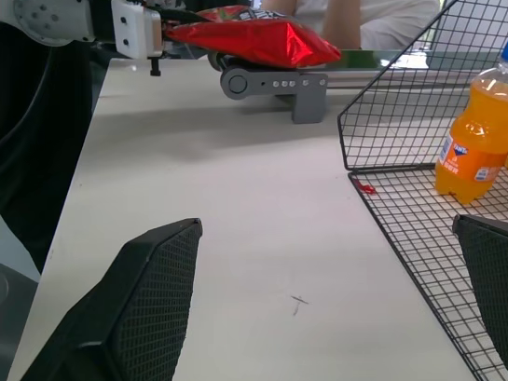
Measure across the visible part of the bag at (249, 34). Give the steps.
Physical span ≈ 17.7 cm
Edges: (196, 23), (340, 53)
Span in pixels = √((340 - 196)² + (53 - 23)²) = 147 px
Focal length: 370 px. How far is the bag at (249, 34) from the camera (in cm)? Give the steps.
Depth = focal length × physical span / span in pixels = 370 × 17.7 / 147 = 44.6 cm
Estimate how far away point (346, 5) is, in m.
0.821
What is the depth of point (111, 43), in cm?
38.6
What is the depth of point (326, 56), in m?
0.455
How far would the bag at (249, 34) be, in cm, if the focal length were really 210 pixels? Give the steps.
Depth = focal length × physical span / span in pixels = 210 × 17.7 / 147 = 25.3 cm
